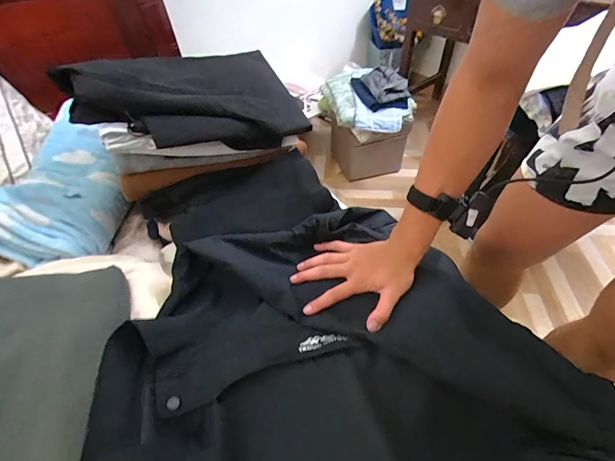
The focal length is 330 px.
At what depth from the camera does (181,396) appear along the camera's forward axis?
40.4 cm

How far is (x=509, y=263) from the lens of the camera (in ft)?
2.106

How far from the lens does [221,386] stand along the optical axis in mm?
405

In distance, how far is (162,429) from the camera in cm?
37.7

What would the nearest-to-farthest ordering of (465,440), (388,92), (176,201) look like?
1. (465,440)
2. (176,201)
3. (388,92)

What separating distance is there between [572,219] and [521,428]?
377 millimetres

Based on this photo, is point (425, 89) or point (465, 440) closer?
point (465, 440)

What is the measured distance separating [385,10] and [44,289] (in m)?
2.491

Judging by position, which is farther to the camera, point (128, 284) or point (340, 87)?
point (340, 87)

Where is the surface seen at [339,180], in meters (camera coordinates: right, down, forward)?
(0.177, -0.273, 1.785)

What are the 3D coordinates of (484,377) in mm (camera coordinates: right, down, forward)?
(250, 208, 460)

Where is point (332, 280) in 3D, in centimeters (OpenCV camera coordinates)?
(4.0, 7.9, 52.0)

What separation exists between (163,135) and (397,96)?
1093 millimetres

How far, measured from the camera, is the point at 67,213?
65.7 cm

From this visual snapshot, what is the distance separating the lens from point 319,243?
57.5 centimetres

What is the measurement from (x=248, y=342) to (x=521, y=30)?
1.590 feet

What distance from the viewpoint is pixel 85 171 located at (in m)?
0.789

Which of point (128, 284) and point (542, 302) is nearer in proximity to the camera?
point (128, 284)

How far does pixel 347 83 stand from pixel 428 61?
0.939 m

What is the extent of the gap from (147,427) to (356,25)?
2606 millimetres

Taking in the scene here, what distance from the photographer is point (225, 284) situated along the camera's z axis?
509mm

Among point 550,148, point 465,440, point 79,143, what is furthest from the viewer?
point 79,143

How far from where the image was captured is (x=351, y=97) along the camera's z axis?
1.506 metres
